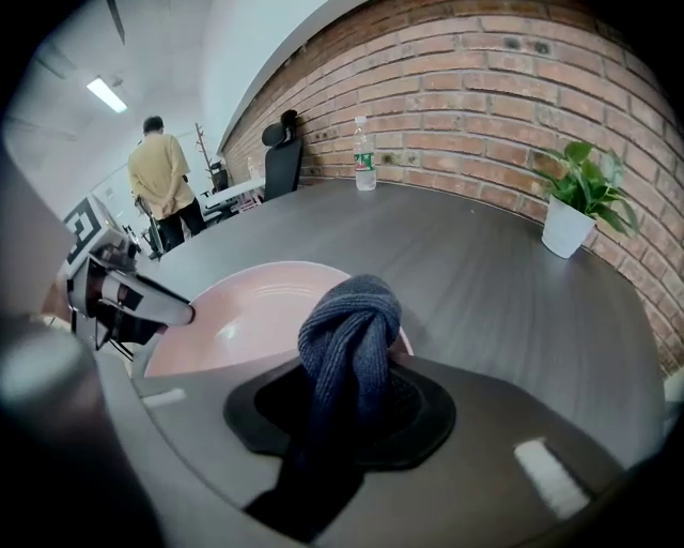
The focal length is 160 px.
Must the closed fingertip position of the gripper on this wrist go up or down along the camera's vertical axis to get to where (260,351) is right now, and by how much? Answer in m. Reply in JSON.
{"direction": "down", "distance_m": 0.030}

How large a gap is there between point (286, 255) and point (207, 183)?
380.2cm

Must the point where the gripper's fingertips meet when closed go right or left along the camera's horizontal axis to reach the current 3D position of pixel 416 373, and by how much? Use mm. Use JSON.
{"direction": "right", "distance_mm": 44}

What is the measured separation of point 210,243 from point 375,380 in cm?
49.6

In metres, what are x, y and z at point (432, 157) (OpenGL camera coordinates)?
(0.273, 0.334, -0.399)

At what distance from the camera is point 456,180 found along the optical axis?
38.3 cm

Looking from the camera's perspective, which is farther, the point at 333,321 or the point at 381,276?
the point at 381,276

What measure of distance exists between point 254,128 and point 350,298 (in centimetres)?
179.8

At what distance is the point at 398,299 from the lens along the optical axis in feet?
0.564

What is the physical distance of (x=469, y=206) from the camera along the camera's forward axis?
34.1 cm

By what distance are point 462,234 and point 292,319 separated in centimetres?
30.5

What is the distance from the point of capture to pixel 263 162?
125.5 centimetres

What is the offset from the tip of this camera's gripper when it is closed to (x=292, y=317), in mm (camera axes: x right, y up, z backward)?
(-47, 0, -58)

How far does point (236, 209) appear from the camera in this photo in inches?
41.79

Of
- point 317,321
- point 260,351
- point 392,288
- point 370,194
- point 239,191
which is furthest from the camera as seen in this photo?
point 239,191

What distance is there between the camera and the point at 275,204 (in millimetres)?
515

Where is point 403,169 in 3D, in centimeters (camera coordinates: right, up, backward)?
(21.0, 33.8, -49.0)

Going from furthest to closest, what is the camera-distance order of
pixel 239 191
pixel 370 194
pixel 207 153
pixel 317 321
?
pixel 207 153 → pixel 239 191 → pixel 370 194 → pixel 317 321

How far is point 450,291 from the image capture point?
0.167 metres

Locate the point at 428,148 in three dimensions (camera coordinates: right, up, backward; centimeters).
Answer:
(25.9, 36.2, -39.1)

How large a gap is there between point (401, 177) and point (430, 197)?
0.551 ft

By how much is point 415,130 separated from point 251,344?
25.10 inches

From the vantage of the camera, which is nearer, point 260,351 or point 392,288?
point 260,351

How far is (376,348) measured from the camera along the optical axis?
3.04 inches

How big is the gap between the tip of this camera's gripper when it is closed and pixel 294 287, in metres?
0.097

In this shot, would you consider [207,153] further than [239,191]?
Yes

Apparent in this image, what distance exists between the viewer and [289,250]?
27.5cm
